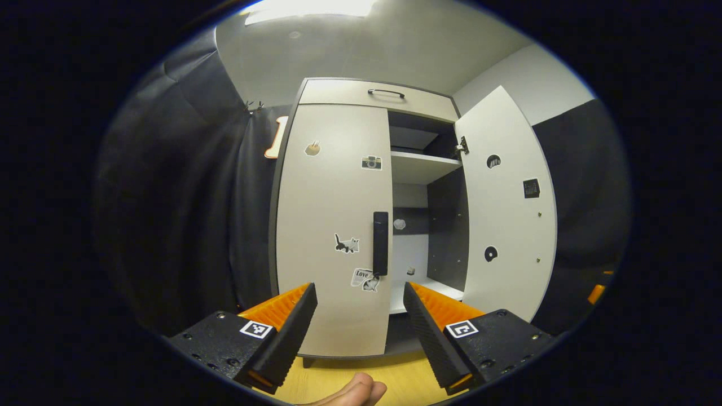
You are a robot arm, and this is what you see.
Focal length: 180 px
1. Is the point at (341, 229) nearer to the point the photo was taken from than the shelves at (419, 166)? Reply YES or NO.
YES
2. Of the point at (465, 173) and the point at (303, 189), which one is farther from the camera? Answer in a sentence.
I think the point at (465, 173).
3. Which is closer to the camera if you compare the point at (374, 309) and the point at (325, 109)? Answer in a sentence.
The point at (374, 309) is nearer.
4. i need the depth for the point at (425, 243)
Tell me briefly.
Approximately 67.6 cm.
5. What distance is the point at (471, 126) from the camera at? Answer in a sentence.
The depth is 39.3 cm.
